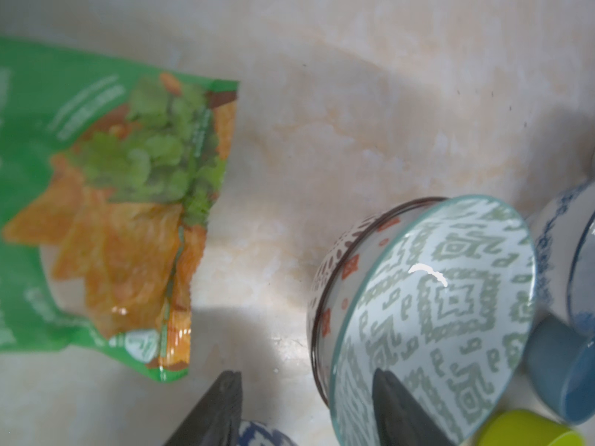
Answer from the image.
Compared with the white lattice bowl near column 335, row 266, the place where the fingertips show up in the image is lower.
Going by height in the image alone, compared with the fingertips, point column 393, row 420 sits lower.
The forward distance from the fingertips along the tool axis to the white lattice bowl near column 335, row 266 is 2 cm.
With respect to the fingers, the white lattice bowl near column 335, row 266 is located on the right.
